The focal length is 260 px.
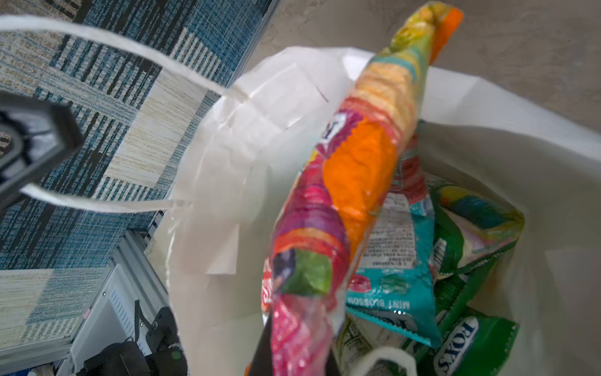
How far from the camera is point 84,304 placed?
0.613 metres

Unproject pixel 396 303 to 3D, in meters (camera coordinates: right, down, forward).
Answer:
(0.060, 0.067, 0.169)

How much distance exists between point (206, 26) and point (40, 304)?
64.8cm

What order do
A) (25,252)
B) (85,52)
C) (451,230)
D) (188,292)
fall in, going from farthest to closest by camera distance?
(25,252)
(85,52)
(451,230)
(188,292)

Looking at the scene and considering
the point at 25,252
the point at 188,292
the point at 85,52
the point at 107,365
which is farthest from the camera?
the point at 25,252

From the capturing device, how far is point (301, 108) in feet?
0.548

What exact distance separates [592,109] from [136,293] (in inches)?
29.59

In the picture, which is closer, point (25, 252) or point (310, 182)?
point (310, 182)

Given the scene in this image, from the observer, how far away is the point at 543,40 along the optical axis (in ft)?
1.001

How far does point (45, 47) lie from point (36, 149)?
1.465ft

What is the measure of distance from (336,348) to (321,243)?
0.205m

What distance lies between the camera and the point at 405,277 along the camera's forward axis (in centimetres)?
17.0

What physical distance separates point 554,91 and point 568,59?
3.6 cm

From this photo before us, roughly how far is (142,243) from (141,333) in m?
0.176

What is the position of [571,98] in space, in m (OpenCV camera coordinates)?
(0.290, -0.090, 0.284)

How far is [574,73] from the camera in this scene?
11.30 inches

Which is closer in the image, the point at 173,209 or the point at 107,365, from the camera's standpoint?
the point at 173,209

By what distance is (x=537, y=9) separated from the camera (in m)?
0.314

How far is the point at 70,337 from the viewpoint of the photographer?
0.617m

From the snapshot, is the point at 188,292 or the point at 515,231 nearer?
the point at 188,292

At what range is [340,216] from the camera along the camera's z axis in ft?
0.223

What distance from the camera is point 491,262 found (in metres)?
0.215

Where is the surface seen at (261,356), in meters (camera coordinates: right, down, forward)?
(-0.010, 0.042, 0.071)
